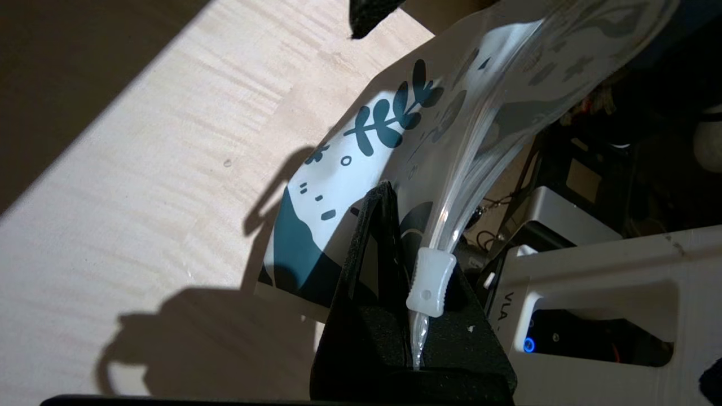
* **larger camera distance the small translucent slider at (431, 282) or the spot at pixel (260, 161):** The spot at pixel (260, 161)
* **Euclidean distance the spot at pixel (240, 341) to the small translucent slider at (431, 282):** 17.0cm
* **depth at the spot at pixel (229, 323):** 21.0cm
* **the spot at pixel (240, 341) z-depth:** 21.0cm
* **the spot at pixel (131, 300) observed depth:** 19.4cm
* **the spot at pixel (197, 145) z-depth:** 22.9cm
